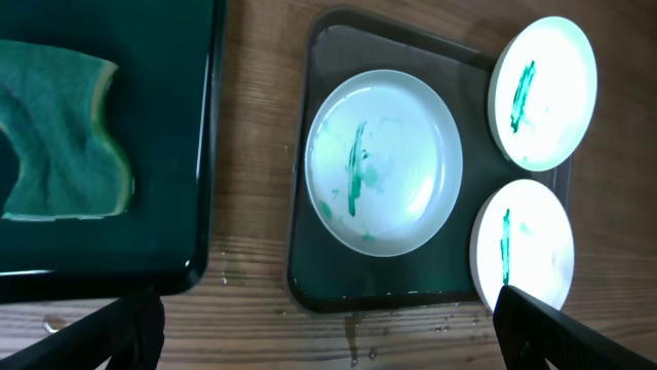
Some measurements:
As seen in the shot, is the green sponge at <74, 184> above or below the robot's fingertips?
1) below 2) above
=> 2
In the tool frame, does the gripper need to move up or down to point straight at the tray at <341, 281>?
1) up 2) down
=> 2
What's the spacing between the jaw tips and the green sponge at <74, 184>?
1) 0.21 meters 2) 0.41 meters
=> 1
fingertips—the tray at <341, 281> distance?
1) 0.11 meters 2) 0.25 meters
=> 2
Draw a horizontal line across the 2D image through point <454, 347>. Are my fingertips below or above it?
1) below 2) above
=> 2
